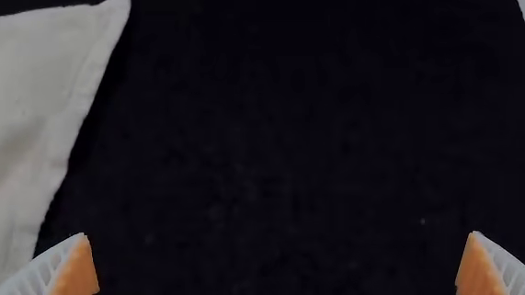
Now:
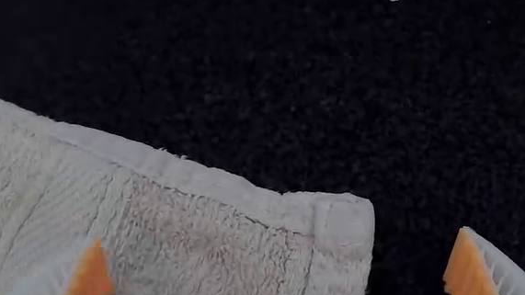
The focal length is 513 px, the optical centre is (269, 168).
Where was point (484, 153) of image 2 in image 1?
out of view
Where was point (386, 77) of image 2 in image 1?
out of view
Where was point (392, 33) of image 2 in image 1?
out of view
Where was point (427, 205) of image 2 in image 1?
out of view
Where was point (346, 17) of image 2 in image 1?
out of view
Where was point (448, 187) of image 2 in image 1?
out of view
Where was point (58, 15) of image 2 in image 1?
out of view
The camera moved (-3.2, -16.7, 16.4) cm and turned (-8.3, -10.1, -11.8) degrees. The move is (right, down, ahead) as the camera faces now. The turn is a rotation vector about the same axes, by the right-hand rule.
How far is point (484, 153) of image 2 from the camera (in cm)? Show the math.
Match in image 1: out of view, so can't triangulate
Depth by eye ≈ 12.0 cm
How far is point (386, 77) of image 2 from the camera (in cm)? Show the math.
Match in image 1: out of view, so can't triangulate
Depth by eye ≈ 13.1 cm
